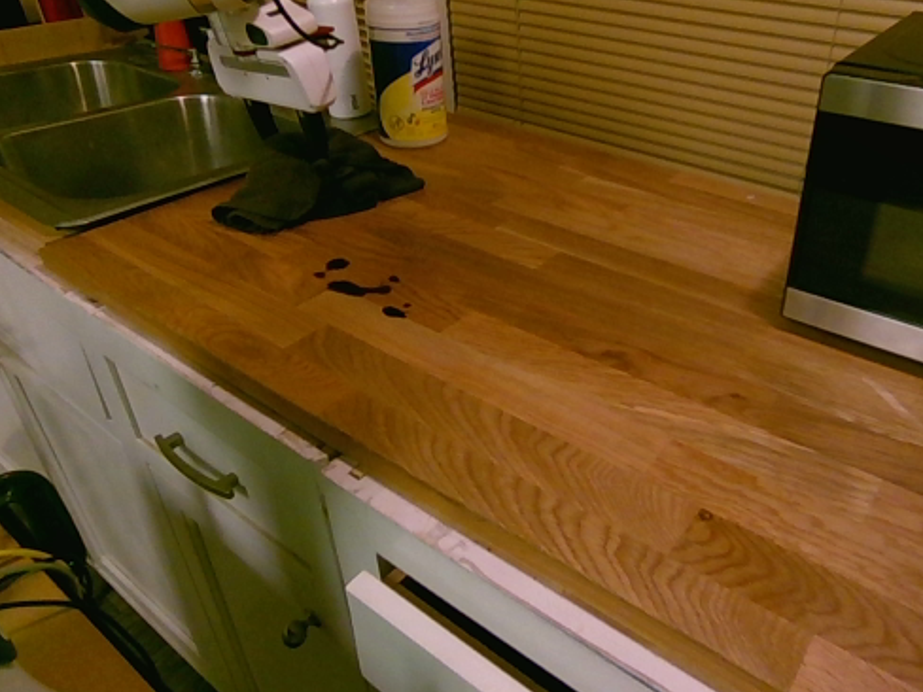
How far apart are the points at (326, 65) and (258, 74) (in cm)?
9.7
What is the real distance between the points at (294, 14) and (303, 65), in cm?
5.9
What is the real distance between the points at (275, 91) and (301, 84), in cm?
6.8
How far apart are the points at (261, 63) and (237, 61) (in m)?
0.054
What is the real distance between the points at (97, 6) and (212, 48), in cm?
20.4
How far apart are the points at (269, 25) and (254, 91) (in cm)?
12.3
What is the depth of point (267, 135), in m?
0.965
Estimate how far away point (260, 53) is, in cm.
83.5
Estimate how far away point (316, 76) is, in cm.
84.1
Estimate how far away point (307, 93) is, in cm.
83.7
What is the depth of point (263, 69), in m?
0.872
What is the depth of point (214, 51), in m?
0.916
